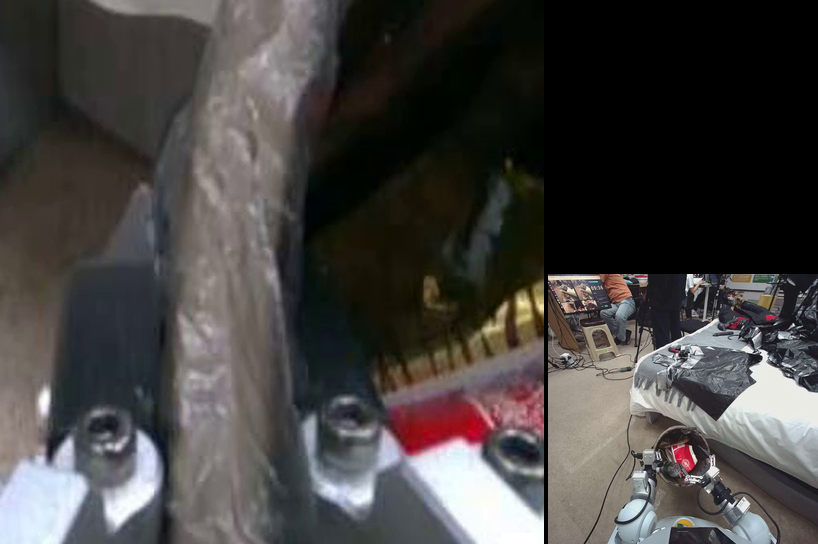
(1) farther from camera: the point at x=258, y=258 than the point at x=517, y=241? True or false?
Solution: False
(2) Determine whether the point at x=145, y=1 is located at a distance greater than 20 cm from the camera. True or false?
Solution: True
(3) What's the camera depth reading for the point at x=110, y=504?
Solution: 9.7 cm
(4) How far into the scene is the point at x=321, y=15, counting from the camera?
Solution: 12.0 cm
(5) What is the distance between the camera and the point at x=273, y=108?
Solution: 11.5 cm
